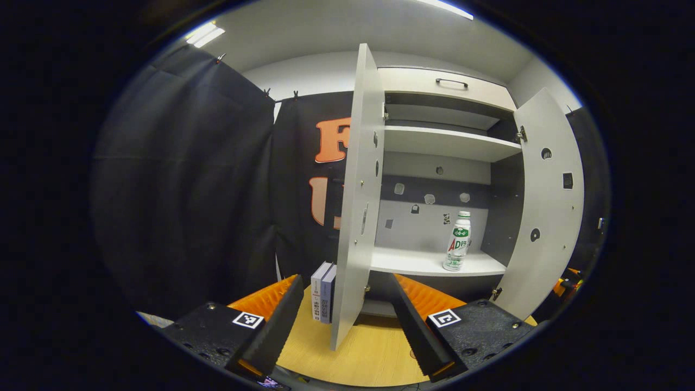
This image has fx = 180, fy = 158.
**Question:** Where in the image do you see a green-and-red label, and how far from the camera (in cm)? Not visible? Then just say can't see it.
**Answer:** (457,241), 41 cm

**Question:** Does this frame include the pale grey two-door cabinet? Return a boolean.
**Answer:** true

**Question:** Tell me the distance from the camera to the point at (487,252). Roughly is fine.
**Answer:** 52 cm

